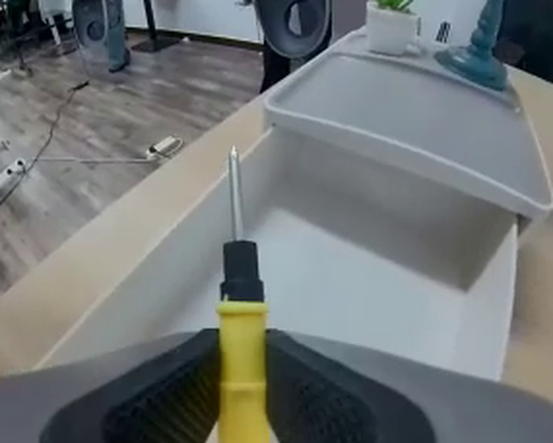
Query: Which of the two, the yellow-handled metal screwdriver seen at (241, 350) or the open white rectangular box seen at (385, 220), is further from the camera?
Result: open white rectangular box
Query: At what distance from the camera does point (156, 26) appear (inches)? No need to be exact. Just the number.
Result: 108
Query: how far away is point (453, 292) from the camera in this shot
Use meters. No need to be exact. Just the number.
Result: 0.18
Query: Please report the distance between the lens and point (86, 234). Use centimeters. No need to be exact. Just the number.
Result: 21
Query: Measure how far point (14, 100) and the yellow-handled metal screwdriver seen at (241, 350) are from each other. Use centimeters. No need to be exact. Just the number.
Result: 307
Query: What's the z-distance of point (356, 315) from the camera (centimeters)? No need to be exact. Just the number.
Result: 18
